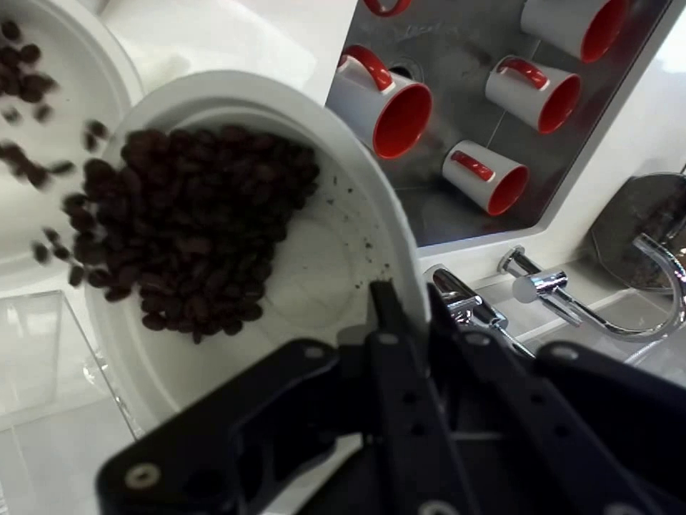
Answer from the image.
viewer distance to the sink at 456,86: 78.4 cm
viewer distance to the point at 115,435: 43.0 cm
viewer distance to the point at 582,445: 8.8 cm
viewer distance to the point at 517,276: 81.3 cm
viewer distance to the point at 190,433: 9.2 cm
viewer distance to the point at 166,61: 28.4 cm
